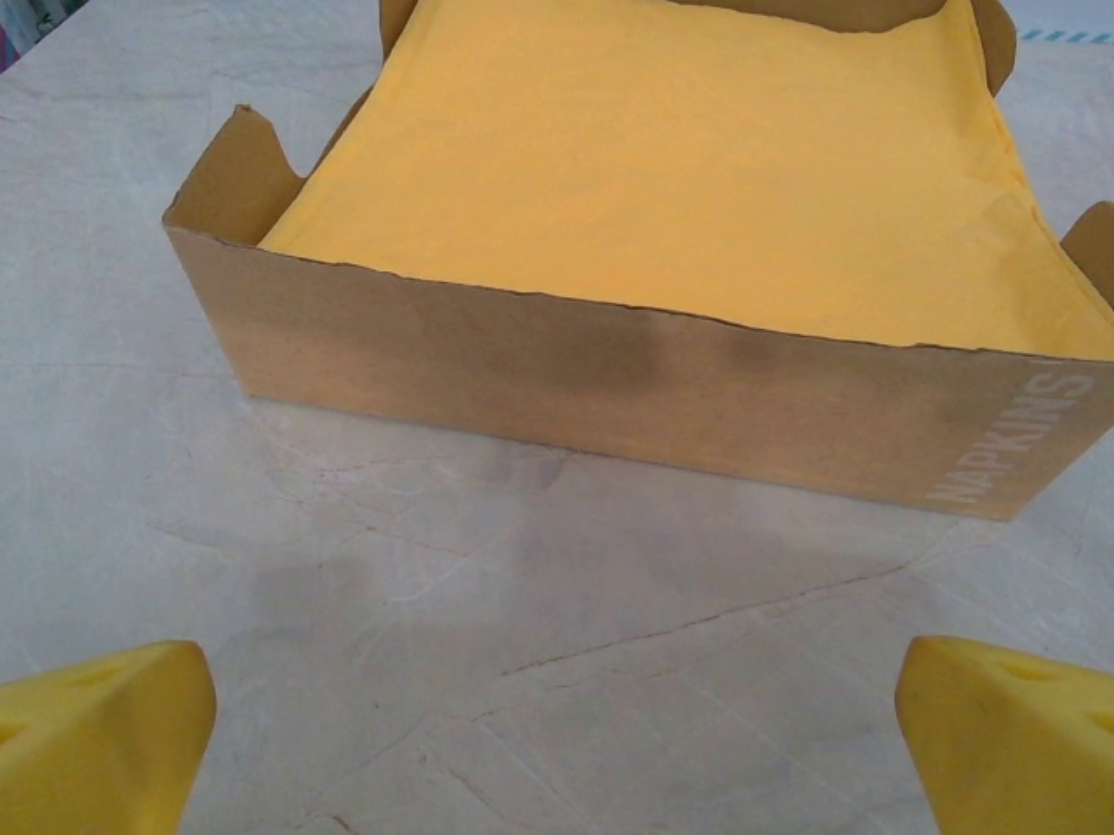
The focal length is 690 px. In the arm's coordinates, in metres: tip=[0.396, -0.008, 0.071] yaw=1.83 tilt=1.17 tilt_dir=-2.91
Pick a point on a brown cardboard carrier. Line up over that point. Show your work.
Brown cardboard carrier: pixel (952, 430)
Where the gripper would land: (539, 776)
Error right in the image ≈ 0.088 m
Error up in the image ≈ 0.059 m
Image right, in the arm's axes = (cos(yaw), sin(yaw)) = (cos(1.83), sin(1.83)) = (-0.256, 0.967)
Image up, in the arm's axes = (-sin(yaw), cos(yaw)) = (-0.967, -0.256)
Move = error right × image right + error up × image up = 0.088 × (-0.256, 0.967) + 0.059 × (-0.967, -0.256) = (-0.080, 0.070) m
Goal = tip + move = (0.396, -0.008) + (-0.080, 0.070) = (0.316, 0.062) m
Distance to move = √((-0.080)² + 0.070²) = 0.106 m
Lined up to begin with (within 0.02 m)? 0.106 ≥ 0.02, so no
